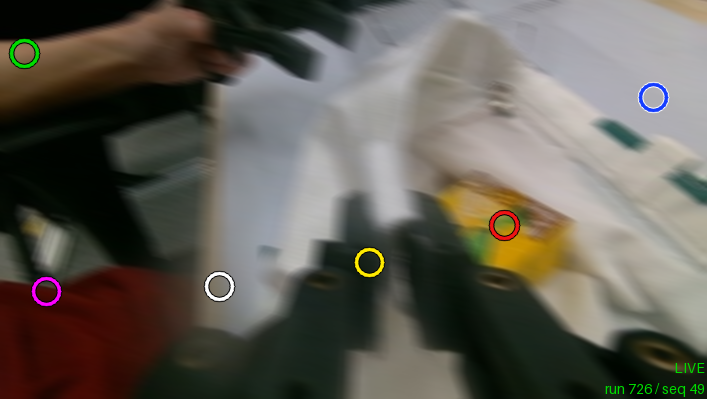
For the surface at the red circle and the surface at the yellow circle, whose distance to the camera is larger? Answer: the surface at the red circle
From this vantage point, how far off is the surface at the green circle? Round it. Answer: 35 cm
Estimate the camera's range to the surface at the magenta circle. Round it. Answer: 36 cm
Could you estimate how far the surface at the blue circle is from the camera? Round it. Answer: 32 cm
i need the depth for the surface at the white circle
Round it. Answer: 28 cm
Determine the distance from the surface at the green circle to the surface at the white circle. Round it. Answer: 31 cm
